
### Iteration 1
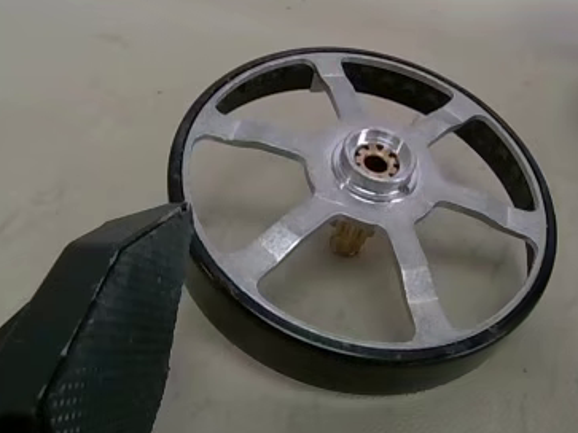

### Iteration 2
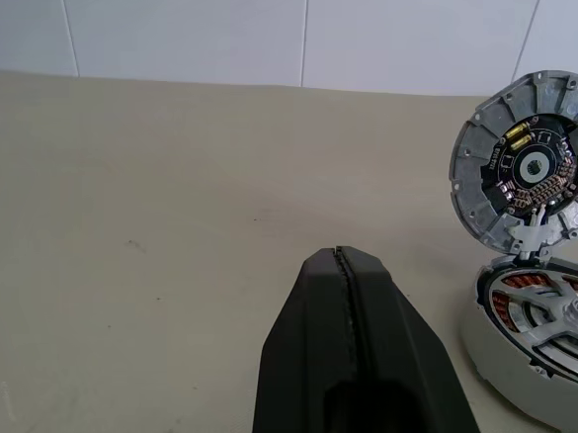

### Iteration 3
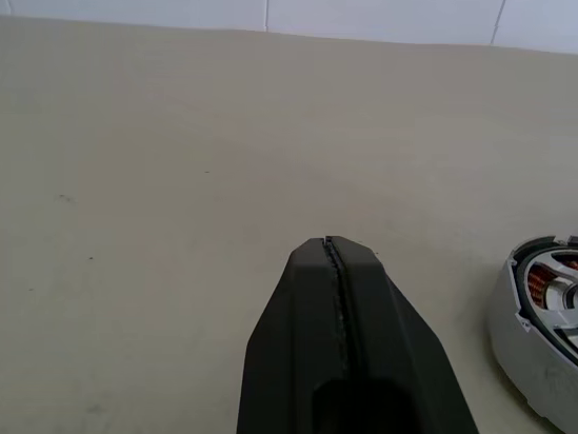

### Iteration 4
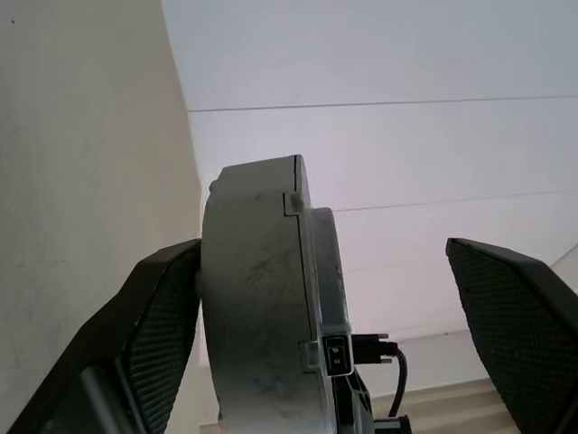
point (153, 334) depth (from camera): 6.6 cm
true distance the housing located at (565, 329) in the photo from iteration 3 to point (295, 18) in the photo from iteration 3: 56.6 cm
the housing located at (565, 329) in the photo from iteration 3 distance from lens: 14.2 cm
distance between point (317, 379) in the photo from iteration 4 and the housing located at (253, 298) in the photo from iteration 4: 2.4 cm
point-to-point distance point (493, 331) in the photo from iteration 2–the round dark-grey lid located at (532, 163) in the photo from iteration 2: 9.4 cm
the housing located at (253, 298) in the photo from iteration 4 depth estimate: 8.2 cm
